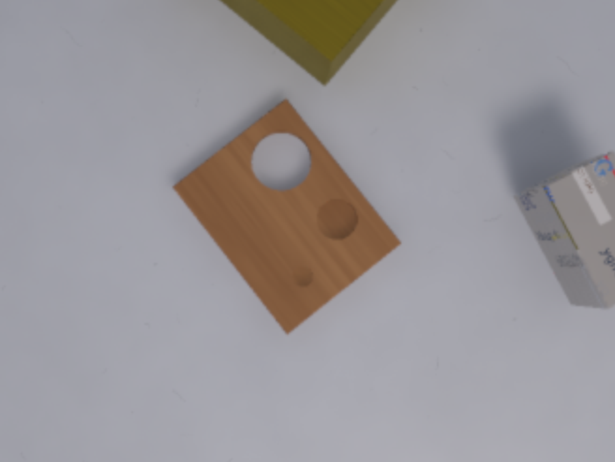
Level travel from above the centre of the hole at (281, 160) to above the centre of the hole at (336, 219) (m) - 0.04 m
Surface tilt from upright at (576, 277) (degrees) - 0°
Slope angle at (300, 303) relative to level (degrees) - 0°
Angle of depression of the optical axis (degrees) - 87°
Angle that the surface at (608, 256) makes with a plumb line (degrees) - 90°
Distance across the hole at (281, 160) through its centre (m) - 0.03 m
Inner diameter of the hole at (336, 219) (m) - 0.02 m
